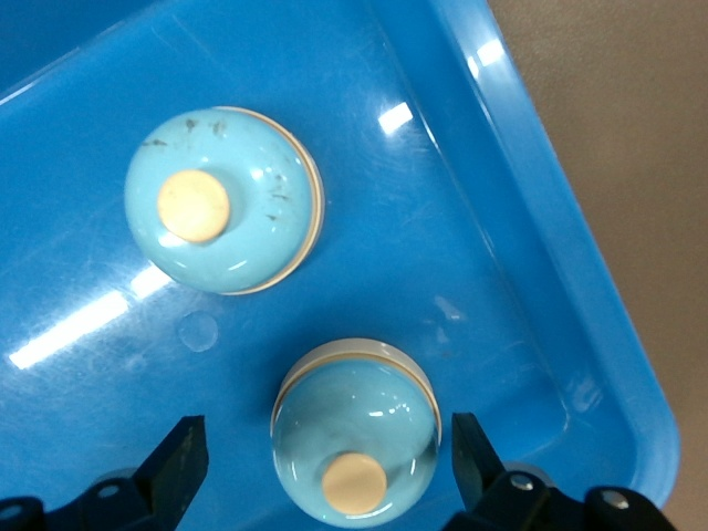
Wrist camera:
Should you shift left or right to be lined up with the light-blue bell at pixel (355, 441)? right
